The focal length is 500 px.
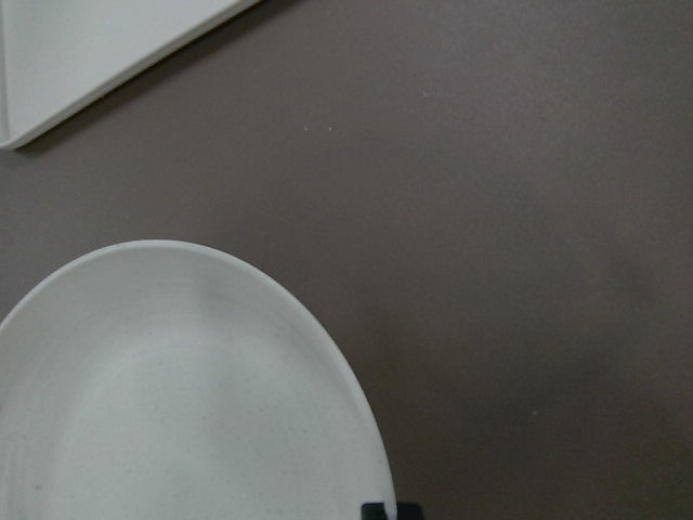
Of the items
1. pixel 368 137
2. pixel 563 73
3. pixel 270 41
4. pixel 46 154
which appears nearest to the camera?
pixel 563 73

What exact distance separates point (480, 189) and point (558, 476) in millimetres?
122

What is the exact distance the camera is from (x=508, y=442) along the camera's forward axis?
0.654 feet

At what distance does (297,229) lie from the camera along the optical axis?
258 millimetres

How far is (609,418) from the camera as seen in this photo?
0.620ft

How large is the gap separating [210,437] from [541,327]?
0.144 m

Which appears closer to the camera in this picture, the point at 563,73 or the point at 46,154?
the point at 563,73

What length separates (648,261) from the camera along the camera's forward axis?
0.644ft

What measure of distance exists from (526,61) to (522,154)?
0.156 ft

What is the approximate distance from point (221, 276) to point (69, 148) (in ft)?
0.664

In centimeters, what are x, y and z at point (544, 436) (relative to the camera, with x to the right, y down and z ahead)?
(7.7, 6.9, 19.6)

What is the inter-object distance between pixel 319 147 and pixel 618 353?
0.169 m

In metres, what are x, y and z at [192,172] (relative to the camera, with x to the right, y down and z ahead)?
(-0.091, -0.050, 0.293)

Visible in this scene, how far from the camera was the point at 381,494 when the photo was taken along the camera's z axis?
0.551ft

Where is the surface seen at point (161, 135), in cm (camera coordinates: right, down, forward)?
(-11.5, -7.6, 31.0)

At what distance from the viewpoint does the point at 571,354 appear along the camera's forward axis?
0.652 ft

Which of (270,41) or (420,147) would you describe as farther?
(270,41)

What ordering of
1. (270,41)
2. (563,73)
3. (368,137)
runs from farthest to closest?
(270,41) → (368,137) → (563,73)

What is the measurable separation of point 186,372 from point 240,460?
0.044m

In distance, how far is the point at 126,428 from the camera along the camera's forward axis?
0.722ft

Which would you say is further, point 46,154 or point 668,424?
point 46,154

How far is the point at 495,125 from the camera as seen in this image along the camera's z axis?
0.765 feet

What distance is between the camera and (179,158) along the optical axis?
300 millimetres
